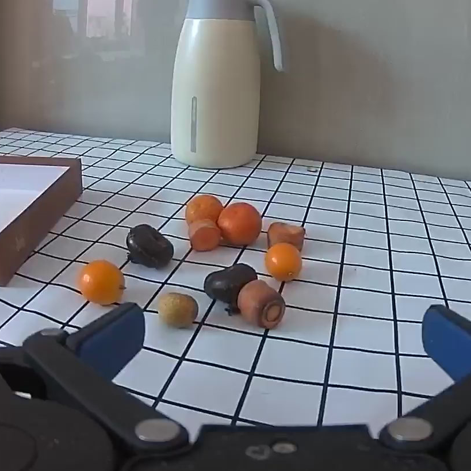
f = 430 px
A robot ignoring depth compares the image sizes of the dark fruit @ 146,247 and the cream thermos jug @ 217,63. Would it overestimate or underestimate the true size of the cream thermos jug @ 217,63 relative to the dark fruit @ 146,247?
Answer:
underestimate
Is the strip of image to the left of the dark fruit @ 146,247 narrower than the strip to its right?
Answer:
yes
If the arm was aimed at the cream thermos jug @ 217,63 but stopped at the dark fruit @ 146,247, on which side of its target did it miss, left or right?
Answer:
left
